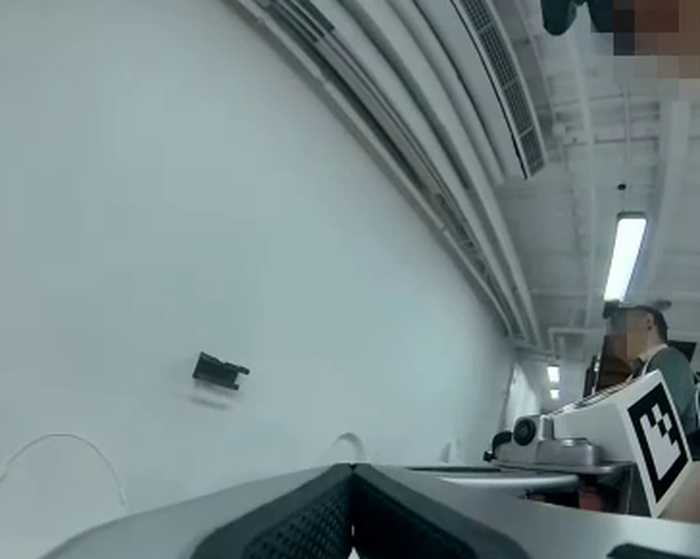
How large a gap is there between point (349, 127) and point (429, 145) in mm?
464

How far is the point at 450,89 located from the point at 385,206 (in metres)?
0.76

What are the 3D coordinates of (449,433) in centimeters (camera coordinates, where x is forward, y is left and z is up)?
(238.2, -93.5, -141.4)

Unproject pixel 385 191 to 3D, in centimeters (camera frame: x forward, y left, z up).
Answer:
(182.0, -22.2, 56.1)

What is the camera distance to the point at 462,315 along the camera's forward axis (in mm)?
2603

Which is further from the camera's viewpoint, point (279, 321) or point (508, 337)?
point (508, 337)

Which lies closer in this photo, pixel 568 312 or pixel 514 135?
pixel 514 135

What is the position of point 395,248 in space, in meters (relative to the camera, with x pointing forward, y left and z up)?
(1.859, -0.288, 0.200)

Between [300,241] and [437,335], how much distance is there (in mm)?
1432

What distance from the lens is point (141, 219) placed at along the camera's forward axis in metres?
0.85

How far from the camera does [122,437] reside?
28.12 inches

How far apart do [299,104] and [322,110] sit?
0.15 meters

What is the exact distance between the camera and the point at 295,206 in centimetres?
131.2

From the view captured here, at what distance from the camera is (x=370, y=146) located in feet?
5.57

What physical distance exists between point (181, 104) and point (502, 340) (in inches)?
161.34

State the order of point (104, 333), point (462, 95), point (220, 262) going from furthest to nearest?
point (462, 95), point (220, 262), point (104, 333)

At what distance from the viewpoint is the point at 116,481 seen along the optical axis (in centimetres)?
47.2

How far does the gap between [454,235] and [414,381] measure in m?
1.21

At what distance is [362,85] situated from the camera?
4.831 ft

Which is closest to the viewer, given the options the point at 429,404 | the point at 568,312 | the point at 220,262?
the point at 220,262

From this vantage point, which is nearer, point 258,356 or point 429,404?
point 258,356

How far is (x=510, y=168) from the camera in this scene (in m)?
1.67

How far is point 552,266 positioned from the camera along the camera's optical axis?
263.5 cm
